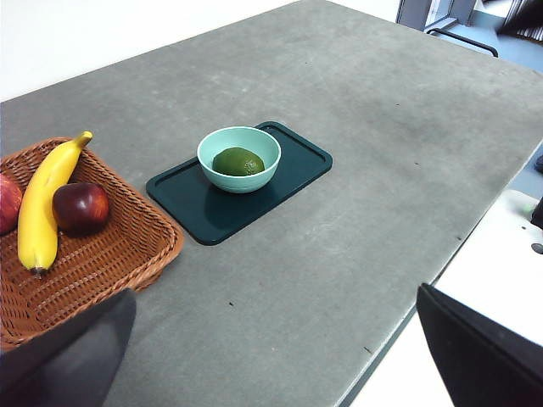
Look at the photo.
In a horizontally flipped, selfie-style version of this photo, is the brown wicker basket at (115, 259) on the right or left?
Right.

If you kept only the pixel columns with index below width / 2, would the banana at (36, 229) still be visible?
Yes.

